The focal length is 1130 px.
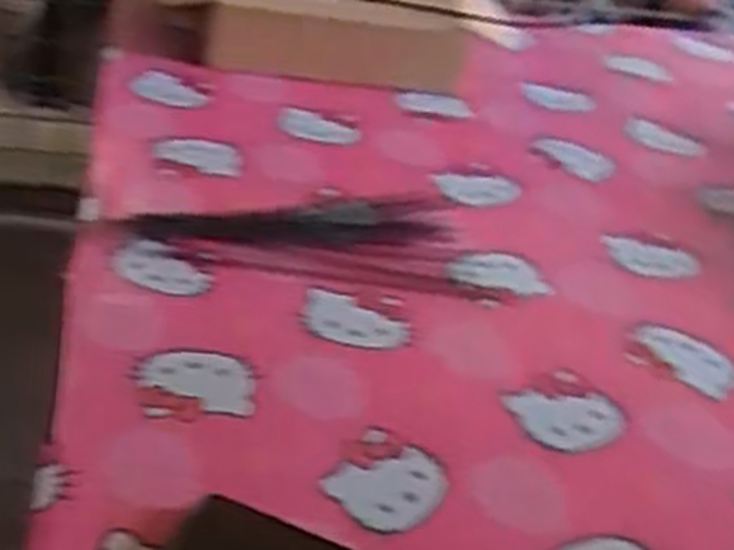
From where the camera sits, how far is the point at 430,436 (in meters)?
0.75

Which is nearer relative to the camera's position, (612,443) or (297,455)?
(297,455)

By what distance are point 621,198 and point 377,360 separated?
1.310 ft

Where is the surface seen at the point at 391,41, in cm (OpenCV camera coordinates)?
(2.4, -24.6, 121.2)

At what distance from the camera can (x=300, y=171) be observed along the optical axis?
1.04 metres

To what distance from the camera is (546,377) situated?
0.84 metres

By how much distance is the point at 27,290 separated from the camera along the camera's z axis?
1450 mm

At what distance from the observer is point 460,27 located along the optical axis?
1218 millimetres

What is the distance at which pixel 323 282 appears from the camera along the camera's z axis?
0.90m

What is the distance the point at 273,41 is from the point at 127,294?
43.8cm

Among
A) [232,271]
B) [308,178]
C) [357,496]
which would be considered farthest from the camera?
[308,178]

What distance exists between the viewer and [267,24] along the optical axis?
1179mm

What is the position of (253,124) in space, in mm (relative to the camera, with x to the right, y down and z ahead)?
(-111, -148, 1107)

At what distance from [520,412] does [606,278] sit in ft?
0.75

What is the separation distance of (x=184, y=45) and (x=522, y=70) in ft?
1.23

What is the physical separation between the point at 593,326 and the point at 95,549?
45.0 cm

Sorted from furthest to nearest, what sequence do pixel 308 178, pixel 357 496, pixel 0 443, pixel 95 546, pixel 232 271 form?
pixel 0 443 > pixel 308 178 > pixel 232 271 > pixel 357 496 > pixel 95 546

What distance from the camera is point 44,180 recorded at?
61.84 inches

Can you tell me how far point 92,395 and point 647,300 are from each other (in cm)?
47.3

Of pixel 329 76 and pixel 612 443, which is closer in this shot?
pixel 612 443

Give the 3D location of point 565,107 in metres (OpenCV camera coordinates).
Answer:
(0.214, -0.181, 1.272)

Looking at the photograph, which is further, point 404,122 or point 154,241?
point 404,122

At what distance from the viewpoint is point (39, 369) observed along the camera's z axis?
1454 mm
